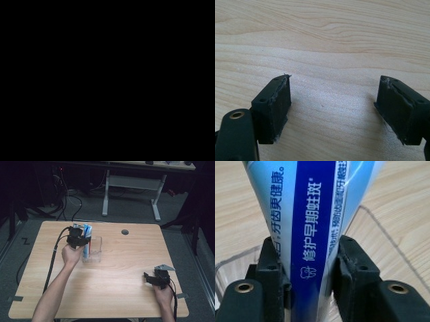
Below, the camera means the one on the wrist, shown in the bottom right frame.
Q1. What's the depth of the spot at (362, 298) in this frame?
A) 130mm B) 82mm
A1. B) 82mm

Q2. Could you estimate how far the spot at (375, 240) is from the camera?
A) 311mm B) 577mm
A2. A) 311mm

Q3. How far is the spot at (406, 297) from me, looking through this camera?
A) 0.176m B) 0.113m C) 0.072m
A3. C) 0.072m

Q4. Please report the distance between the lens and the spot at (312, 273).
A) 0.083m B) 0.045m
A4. A) 0.083m

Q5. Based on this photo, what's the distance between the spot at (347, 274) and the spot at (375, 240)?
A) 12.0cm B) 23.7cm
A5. B) 23.7cm

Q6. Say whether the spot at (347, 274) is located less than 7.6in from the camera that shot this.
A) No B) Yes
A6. B) Yes

